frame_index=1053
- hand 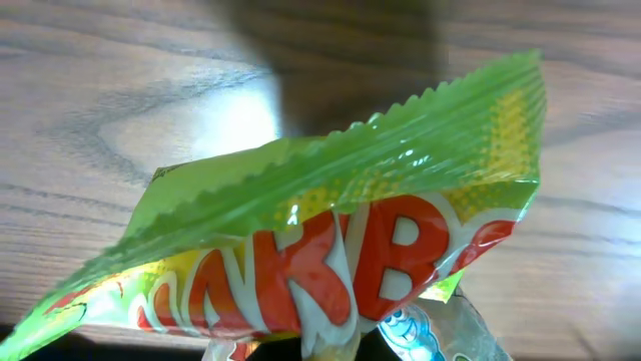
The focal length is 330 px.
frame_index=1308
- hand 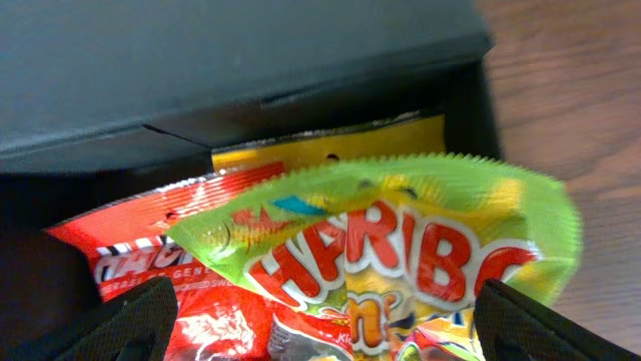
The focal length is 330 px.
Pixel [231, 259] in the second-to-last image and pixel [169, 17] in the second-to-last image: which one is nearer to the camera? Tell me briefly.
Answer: Looks like pixel [231, 259] in the second-to-last image.
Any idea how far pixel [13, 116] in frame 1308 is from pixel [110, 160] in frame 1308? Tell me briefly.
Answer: I get 4.6 centimetres.
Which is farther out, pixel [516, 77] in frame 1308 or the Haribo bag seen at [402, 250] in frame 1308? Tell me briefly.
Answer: pixel [516, 77] in frame 1308
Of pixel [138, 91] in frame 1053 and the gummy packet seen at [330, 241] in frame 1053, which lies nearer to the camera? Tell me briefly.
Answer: The gummy packet seen at [330, 241] in frame 1053.
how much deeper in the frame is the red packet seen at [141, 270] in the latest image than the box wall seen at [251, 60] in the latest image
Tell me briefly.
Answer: The gap is 3.9 centimetres.
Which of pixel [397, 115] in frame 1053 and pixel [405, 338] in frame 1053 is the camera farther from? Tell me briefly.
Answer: pixel [405, 338] in frame 1053
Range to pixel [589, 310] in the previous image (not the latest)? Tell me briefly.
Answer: The camera is 20.2 centimetres from pixel [589, 310] in the previous image (not the latest).
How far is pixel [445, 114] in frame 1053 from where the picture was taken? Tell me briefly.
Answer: It's 7.3 centimetres away.
